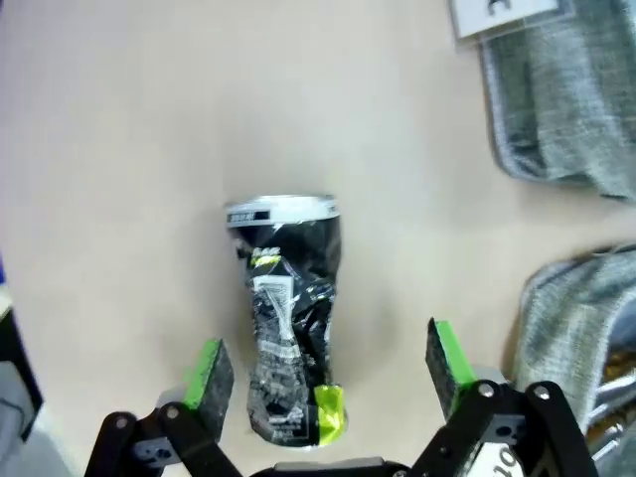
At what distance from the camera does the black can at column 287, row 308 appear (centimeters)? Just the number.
15.8
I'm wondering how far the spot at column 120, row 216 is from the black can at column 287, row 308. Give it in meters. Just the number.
0.115
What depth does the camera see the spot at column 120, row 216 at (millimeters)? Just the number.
188
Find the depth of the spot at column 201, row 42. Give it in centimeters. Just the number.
17.6
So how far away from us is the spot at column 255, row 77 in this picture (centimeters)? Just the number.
18.3
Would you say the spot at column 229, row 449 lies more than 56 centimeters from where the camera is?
no
